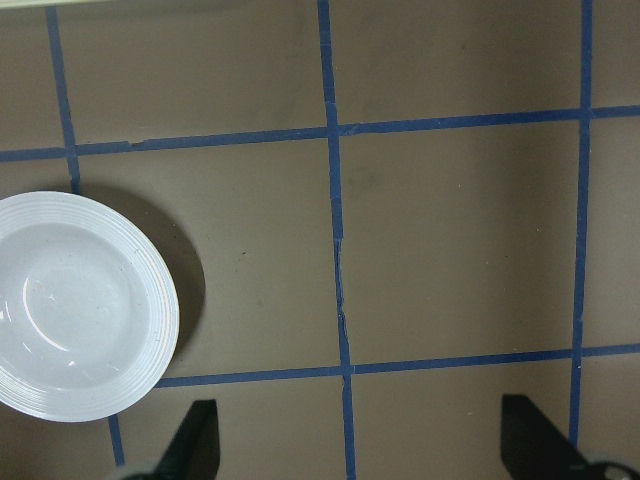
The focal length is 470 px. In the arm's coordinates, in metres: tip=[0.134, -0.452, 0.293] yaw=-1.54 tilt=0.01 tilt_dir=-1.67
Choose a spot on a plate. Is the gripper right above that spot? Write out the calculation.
Plate: at (70, 305)
Where the gripper would land: (331, 264)
Gap right in the image ≈ -0.256 m
Gap up in the image ≈ -0.032 m
Image right, in the arm's axes = (cos(yaw), sin(yaw)) = (cos(-1.54), sin(-1.54)) = (0.031, -1.000)
Image up, in the arm's axes = (-sin(yaw), cos(yaw)) = (1.000, 0.031)
Move = gap right · image right + gap up · image up = -0.256 · (0.031, -1.000) + (-0.032) · (1.000, 0.031) = (-0.040, 0.255) m
Goal = tip + move = (0.134, -0.452) + (-0.040, 0.255) = (0.094, -0.197) m
Length of the move = √((-0.040)² + 0.255²) = 0.258 m
Lined up (within 0.02 m)? 0.258 ≥ 0.02, so no
